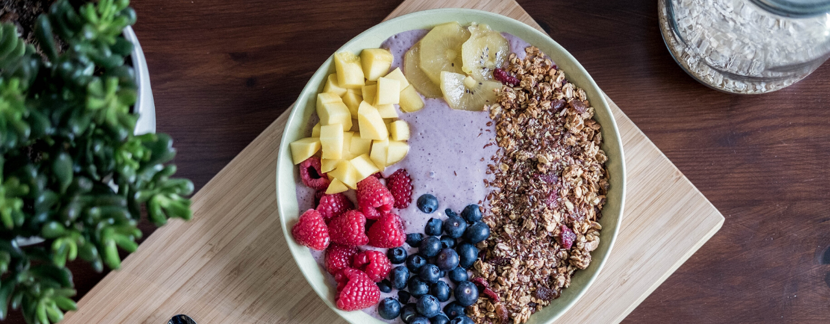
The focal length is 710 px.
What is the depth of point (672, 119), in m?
0.439
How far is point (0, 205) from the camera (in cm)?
25.1
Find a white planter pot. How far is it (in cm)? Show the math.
Location: (139, 107)
Edge pixels: (37, 243), (144, 52)
Size in pixels = sqrt((144 - 37)^2 + (243 - 52)^2) = 219 px
Real size: about 10.5 cm
Depth = focal length * real size / size in pixels = 710 * 10.5 / 219 = 34.0 cm
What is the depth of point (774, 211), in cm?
44.3
